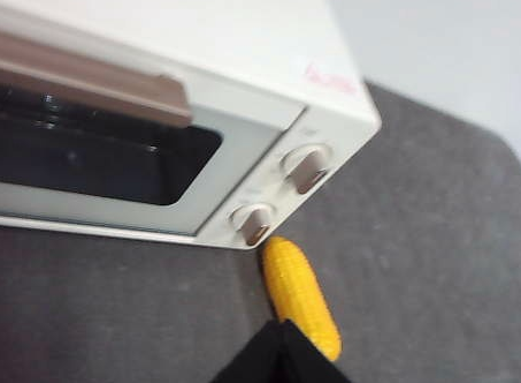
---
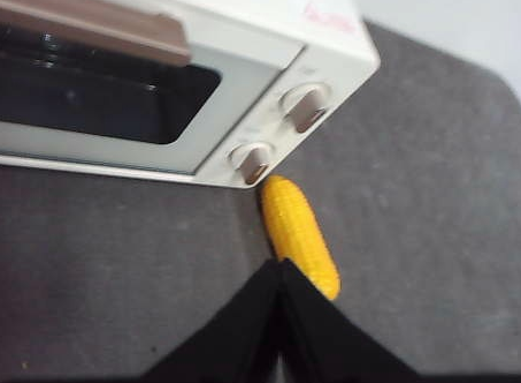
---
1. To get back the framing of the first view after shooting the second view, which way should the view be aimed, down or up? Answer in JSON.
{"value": "up"}
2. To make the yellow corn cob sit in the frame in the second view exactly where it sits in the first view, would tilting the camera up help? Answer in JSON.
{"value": "yes"}
